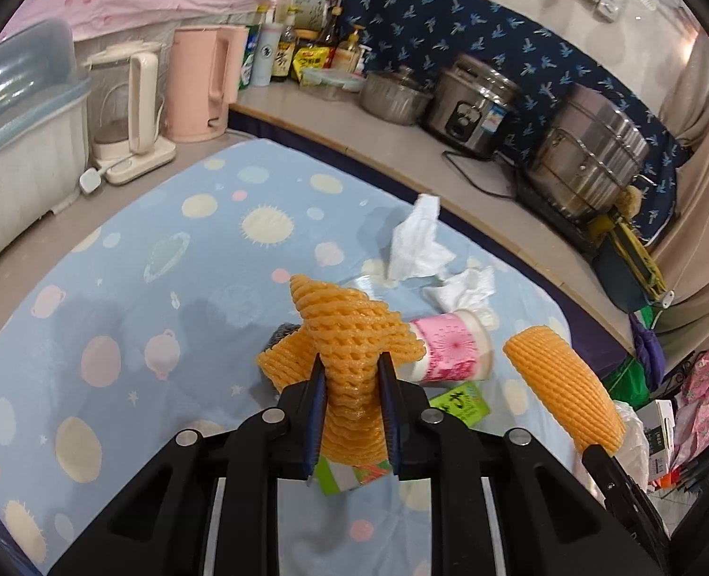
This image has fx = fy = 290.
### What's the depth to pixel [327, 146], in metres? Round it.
0.49 m

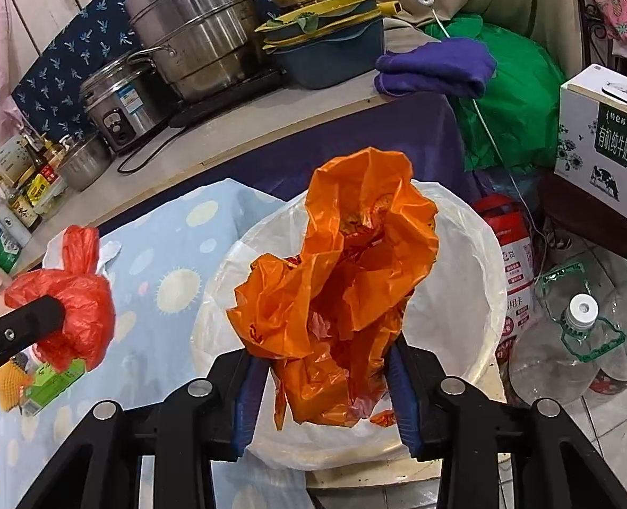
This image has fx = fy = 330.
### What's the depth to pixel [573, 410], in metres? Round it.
0.61 m

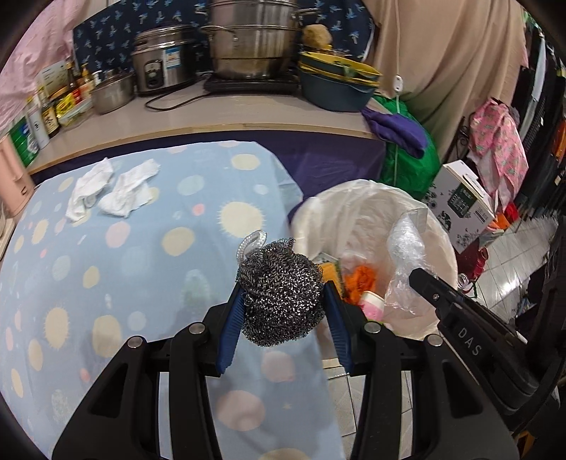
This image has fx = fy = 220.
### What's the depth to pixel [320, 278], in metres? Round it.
0.11 m

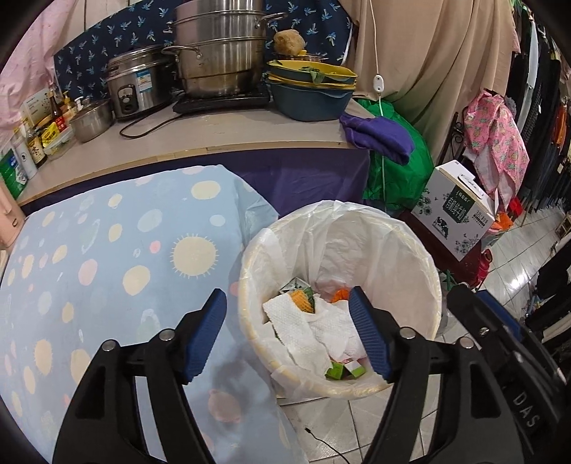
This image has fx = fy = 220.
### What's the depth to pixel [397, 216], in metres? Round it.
0.78 m

